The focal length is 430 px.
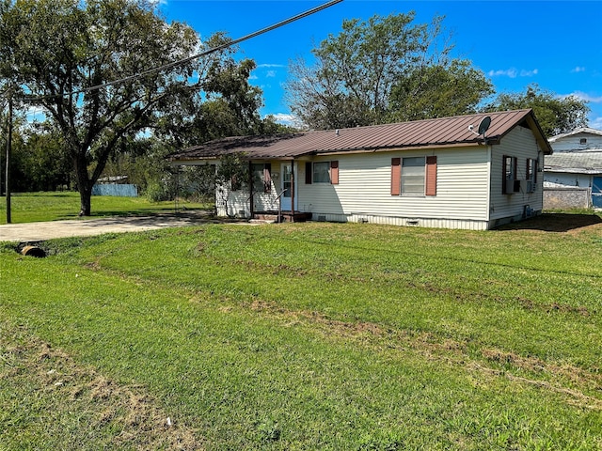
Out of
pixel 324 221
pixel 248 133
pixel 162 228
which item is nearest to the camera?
pixel 162 228

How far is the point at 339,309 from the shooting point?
527 centimetres

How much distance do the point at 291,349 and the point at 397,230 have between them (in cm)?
864

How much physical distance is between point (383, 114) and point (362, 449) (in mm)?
30616

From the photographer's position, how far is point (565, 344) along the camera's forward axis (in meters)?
4.07

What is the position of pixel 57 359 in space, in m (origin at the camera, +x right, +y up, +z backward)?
(-2.10, -1.16, -3.69)

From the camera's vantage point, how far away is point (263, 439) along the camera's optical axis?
254 cm

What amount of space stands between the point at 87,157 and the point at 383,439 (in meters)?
21.4

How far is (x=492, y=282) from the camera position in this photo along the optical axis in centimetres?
611

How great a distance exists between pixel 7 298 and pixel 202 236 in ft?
17.0

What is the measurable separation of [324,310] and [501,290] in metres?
2.46

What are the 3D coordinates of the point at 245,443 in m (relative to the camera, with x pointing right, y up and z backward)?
(-0.32, -1.28, -2.51)

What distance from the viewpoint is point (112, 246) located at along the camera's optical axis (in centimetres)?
1009

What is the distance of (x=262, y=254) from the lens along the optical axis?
8.59 metres

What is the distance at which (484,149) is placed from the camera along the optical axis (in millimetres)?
11812

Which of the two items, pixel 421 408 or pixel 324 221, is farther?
pixel 324 221

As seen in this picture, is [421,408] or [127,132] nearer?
[421,408]

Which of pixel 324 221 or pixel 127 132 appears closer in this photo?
pixel 324 221

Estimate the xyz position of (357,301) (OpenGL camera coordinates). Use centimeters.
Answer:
(74, -99, -558)

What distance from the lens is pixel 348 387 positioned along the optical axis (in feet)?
10.4

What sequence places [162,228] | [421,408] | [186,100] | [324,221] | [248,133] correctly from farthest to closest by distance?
[248,133]
[186,100]
[324,221]
[162,228]
[421,408]

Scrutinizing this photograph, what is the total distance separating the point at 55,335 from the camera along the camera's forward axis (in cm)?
424

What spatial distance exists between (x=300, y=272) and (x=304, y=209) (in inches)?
343
